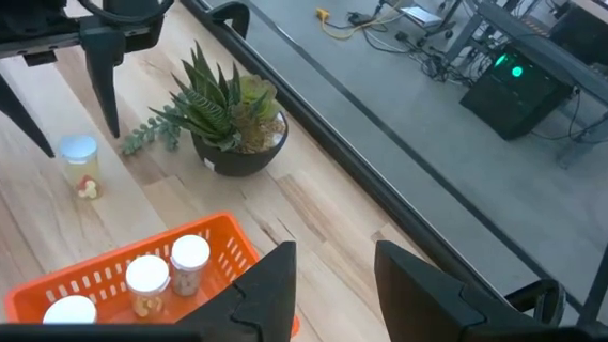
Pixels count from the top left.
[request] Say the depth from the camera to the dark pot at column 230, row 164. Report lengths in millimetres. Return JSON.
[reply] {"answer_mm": 348}
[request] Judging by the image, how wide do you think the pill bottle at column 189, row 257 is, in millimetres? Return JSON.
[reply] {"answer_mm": 23}
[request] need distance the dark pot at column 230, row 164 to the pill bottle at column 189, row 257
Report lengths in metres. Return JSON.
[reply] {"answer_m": 0.126}
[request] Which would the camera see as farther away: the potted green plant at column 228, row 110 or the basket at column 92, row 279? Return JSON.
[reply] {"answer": "potted green plant"}
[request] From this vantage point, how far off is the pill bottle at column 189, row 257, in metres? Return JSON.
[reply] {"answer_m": 0.247}
